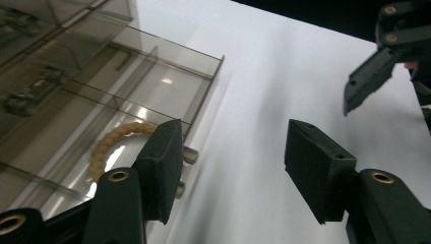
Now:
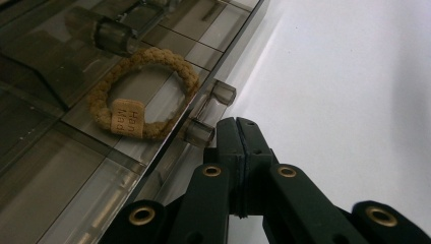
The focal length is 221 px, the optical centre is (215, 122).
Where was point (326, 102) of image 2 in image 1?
[205, 124]
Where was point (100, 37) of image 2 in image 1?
[8, 106]
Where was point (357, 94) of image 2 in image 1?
[230, 115]
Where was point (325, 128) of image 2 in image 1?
[201, 143]
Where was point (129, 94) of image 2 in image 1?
[51, 133]
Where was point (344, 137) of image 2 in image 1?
[214, 148]
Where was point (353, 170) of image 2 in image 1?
[217, 170]
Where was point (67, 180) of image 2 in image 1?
out of view
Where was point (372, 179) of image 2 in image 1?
[230, 175]
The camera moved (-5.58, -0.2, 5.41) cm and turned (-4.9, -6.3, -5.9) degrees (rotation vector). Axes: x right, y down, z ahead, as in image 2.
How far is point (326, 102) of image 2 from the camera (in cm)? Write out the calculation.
In image 1: (205, 124)
Lens distortion: small
Corrected for the turn = (205, 124) rotated by (4.9, 6.3, 5.9) degrees = (230, 105)
Shift in x = 230 - 326 = -96 px
Pixels from centre = 230 - 215 = 15 px
Depth = (focal length * move right - pixels from centre * move ahead) / shift = (221 * (-5.58) - 15 * 5.41) / (-96) = (-1233.18 - 81.15) / (-96) = -1314.33 / (-96) = 13.7 cm
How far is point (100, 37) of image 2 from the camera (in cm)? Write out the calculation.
In image 1: (8, 106)
Lens distortion: small
Corrected for the turn = (8, 106) rotated by (4.9, 6.3, 5.9) degrees = (51, 71)
Shift in x = 51 - 100 = -49 px
Pixels from centre = 51 - 215 = -164 px
Depth = (focal length * move right - pixels from centre * move ahead) / shift = (221 * (-5.58) - (-164) * 5.41) / (-49) = (-1233.18 - (-887.24)) / (-49) = -345.94 / (-49) = 7.1 cm
